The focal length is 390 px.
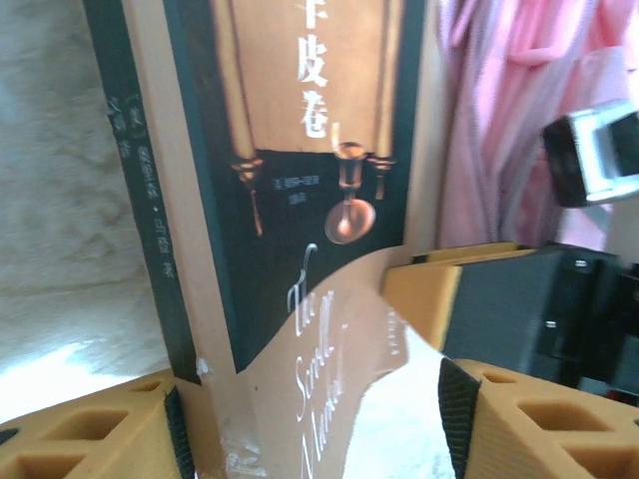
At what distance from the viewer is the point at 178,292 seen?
0.227ft

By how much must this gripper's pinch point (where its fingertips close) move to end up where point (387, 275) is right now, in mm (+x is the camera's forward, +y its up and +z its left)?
(63, 20, -27)

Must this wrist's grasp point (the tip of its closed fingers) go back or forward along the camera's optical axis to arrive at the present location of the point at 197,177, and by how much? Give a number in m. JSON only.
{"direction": "back", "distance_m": 0.029}

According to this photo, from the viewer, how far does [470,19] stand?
0.198 m

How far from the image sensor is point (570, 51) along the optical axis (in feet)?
0.626

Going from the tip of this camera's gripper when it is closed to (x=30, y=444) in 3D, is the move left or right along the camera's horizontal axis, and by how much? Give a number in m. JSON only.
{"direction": "left", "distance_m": 0.046}

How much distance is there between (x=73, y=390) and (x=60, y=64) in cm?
9.1

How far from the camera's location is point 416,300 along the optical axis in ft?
0.470

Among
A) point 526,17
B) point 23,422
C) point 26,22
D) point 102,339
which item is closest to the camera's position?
point 23,422

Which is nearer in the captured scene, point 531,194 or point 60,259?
point 60,259

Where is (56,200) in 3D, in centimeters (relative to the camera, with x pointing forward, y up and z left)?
(10.3, 1.1, 6.9)

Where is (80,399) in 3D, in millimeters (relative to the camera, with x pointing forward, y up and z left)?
(74, -31, 45)

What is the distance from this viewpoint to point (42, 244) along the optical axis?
10.3cm

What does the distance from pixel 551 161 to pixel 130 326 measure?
18.2cm

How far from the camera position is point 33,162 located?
99 millimetres

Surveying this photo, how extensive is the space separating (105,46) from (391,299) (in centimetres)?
12.4

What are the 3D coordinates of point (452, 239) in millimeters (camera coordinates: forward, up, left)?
(218, 0, -77)

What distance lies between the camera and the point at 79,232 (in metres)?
0.109

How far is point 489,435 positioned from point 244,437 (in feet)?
0.158

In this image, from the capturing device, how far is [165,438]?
0.073 m

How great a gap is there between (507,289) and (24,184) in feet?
0.489

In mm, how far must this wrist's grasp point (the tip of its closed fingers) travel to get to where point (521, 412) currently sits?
43

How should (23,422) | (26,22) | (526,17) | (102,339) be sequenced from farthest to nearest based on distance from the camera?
(526,17)
(102,339)
(26,22)
(23,422)

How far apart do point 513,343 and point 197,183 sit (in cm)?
12.4

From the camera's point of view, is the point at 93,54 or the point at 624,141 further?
the point at 624,141

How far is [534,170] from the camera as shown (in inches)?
8.11

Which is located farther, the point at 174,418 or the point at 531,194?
the point at 531,194
